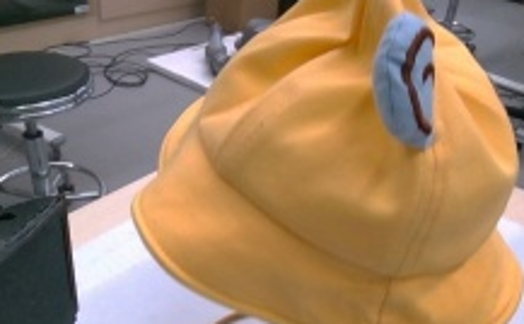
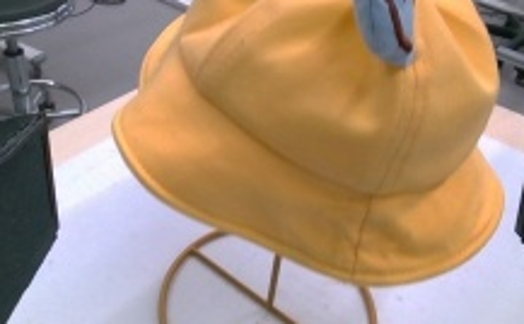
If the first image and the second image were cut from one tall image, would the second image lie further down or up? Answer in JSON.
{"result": "down"}

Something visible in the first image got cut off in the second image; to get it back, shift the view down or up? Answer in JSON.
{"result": "up"}

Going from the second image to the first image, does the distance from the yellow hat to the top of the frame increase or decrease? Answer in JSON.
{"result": "increase"}

